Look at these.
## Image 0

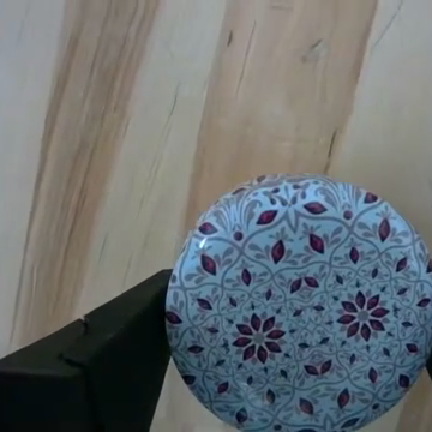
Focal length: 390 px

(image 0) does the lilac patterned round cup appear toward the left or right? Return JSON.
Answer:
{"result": "right"}
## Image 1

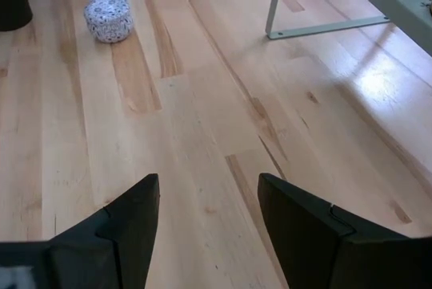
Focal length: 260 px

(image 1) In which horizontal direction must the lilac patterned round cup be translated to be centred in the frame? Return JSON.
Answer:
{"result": "right"}
